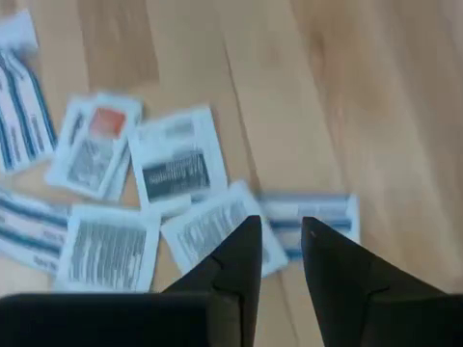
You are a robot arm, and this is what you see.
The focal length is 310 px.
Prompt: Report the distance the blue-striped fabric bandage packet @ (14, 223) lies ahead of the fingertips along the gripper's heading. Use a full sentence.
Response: Along the gripper's pointing direction, the blue-striped fabric bandage packet @ (14, 223) lies ahead of the fingertips by 6.4 cm.

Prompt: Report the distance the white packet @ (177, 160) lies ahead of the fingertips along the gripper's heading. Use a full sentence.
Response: Along the gripper's pointing direction, the white packet @ (177, 160) lies ahead of the fingertips by 7.1 cm.

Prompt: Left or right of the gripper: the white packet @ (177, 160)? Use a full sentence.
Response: Aligning the TCP with the white packet @ (177, 160) requires a shift to the left.

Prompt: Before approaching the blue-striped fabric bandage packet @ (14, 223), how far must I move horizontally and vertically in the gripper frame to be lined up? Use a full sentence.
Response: The alignment correction needed for the blue-striped fabric bandage packet @ (14, 223) in gripper coordinates is 15.0 cm left and 3.6 cm down.

